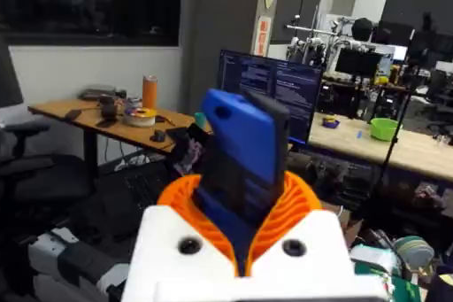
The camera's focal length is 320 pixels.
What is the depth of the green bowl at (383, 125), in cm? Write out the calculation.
Real span ≈ 15.0 cm
Edges: (371, 126), (393, 131)
Span in the image = √((393 - 371)² + (131 - 126)²) = 23 px
Depth = focal length · real span / span in the image = 320 · 15.0 / 23 = 208.7 cm
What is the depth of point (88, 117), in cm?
187.9
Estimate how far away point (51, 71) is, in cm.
213.9
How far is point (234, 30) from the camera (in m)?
2.97
